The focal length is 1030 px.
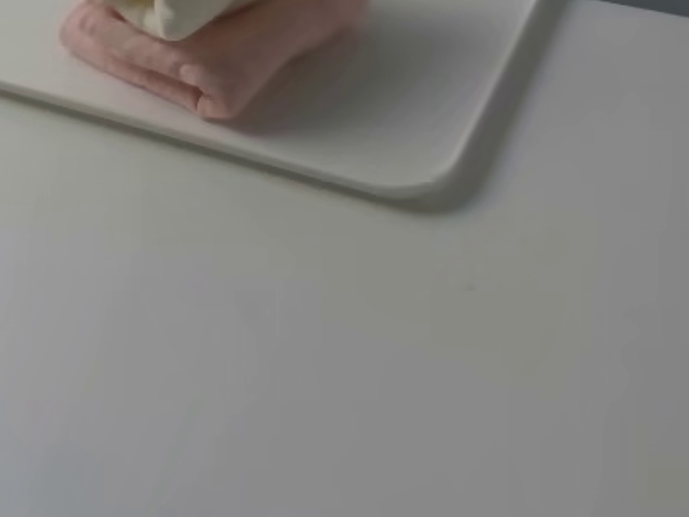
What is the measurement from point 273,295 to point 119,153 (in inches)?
4.74

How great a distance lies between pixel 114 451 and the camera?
417mm

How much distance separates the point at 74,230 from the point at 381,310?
0.498ft

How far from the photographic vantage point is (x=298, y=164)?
51.9 cm

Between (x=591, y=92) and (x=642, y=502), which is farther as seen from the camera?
(x=591, y=92)

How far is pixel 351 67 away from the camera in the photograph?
0.58 metres

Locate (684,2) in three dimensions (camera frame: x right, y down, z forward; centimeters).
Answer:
(22.6, -17.0, 70.1)

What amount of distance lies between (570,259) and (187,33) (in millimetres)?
209

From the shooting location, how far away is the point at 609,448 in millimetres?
427

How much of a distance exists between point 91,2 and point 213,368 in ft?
0.73

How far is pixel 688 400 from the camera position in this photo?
0.44 metres

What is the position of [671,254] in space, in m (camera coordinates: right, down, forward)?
(0.155, -0.002, 0.497)

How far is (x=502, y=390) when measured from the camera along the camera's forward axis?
442mm

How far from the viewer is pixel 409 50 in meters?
0.59

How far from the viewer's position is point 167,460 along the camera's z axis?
0.42 metres

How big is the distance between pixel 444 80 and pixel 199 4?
0.16 meters

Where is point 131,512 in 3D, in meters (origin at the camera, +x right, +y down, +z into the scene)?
(-0.082, 0.098, 0.400)

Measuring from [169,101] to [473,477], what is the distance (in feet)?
0.87

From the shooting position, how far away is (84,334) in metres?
0.45
